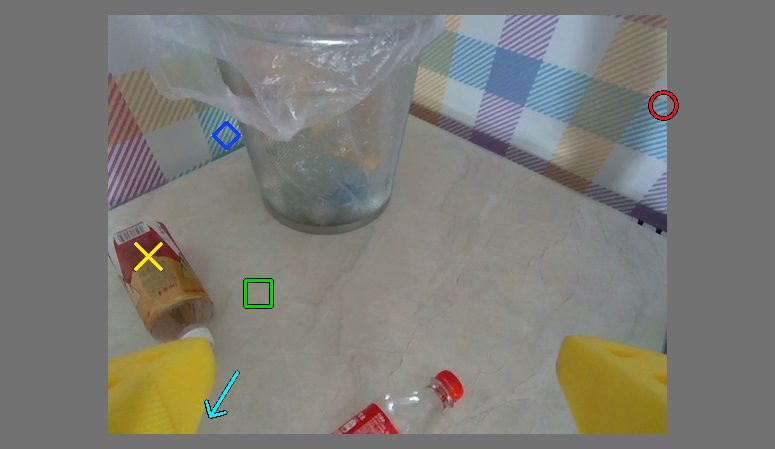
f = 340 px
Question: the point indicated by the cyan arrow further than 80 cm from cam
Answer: nope

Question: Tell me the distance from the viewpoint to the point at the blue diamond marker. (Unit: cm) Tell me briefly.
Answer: Roughly 61.6 cm.

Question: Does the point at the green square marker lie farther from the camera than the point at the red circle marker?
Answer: nope

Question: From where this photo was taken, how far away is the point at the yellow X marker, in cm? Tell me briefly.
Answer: 37.9 cm.

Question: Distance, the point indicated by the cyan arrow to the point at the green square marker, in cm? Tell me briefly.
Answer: 14.0 cm

